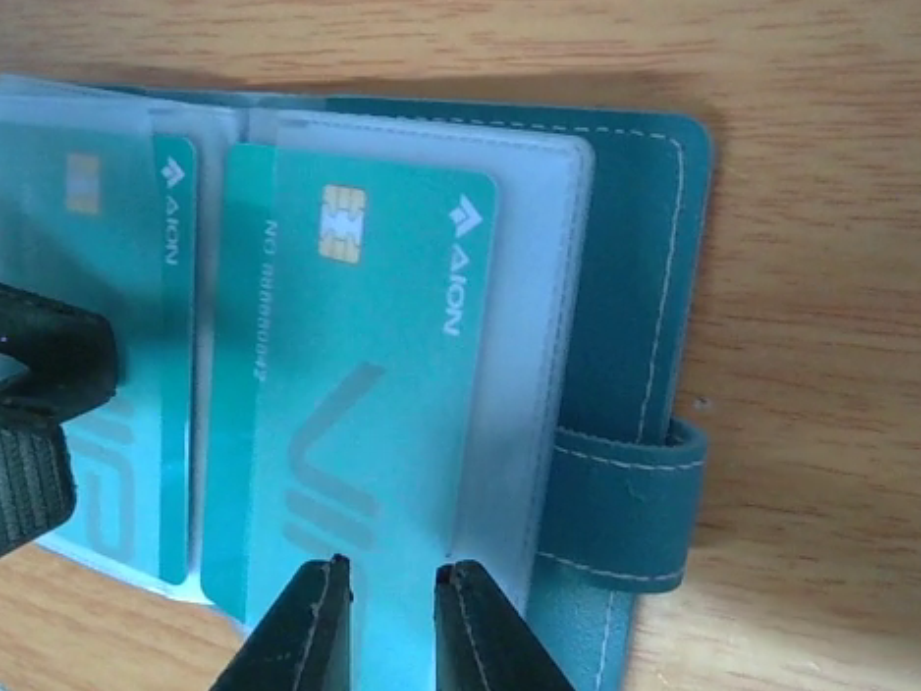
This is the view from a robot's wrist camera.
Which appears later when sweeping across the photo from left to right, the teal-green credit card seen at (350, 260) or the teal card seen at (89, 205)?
the teal-green credit card
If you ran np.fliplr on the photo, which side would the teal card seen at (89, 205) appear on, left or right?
right
